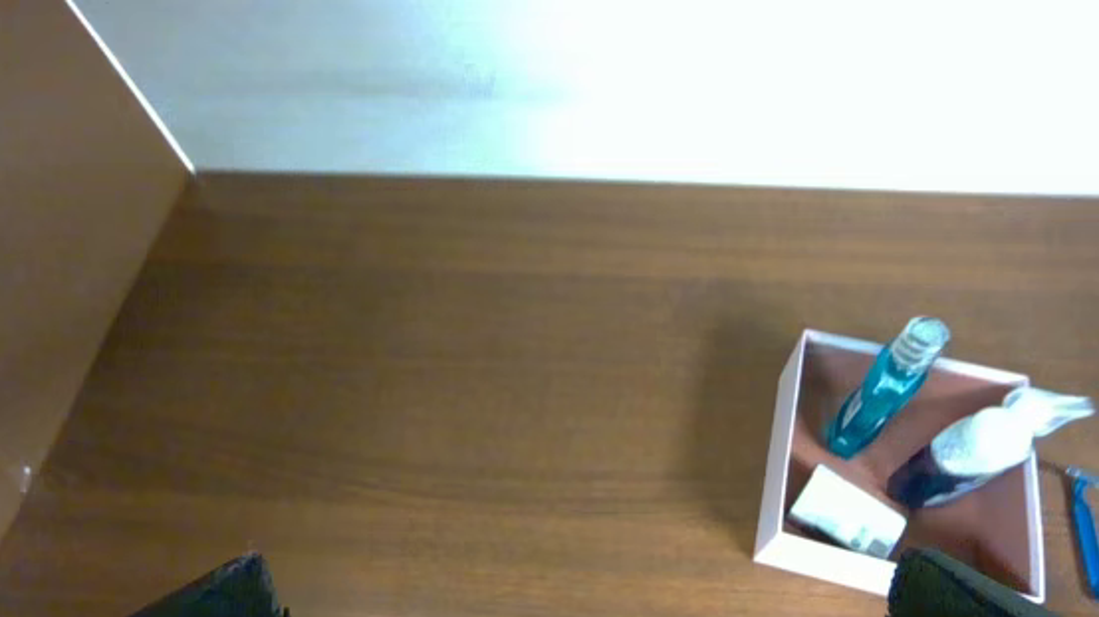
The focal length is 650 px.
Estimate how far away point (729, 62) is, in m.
0.653
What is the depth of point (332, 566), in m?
0.571
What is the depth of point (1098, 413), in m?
0.631
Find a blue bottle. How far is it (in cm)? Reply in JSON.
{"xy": [889, 387], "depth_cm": 50.4}
